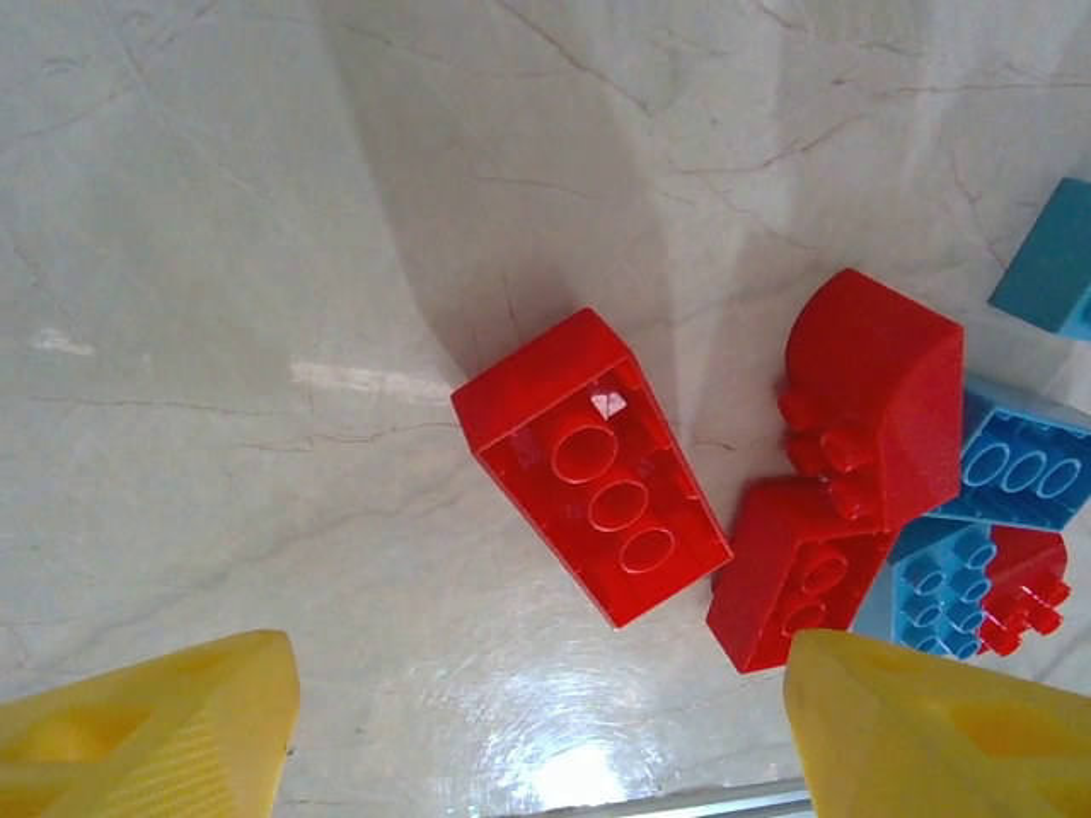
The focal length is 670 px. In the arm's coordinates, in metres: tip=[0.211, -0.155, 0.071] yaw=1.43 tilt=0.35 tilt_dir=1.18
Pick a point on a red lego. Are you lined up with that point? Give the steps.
Red lego: at (592, 464)
Spot straight below the gripper: (447, 450)
Error right in the picture: about 0.022 m
Error up in the picture: about 0.006 m (measured in the arm's xy plane; from this camera angle, the point appears below the landing spot)
Picture right, in the arm's axes = (cos(yaw), sin(yaw)) = (cos(1.43), sin(1.43)) = (0.140, 0.990)
Picture up, in the arm's axes = (-sin(yaw), cos(yaw)) = (-0.990, 0.140)
Move = error right * picture right + error up * picture up = 0.022 * (0.140, 0.990) + 0.006 * (-0.990, 0.140) = (-0.003, 0.023) m
New position = tip + move = (0.211, -0.155) + (-0.003, 0.023) = (0.208, -0.132) m
Length of the move = sqrt((-0.003)^2 + 0.023^2) = 0.023 m
Lined up (within 0.02 m)? 0.023 >= 0.02, so no
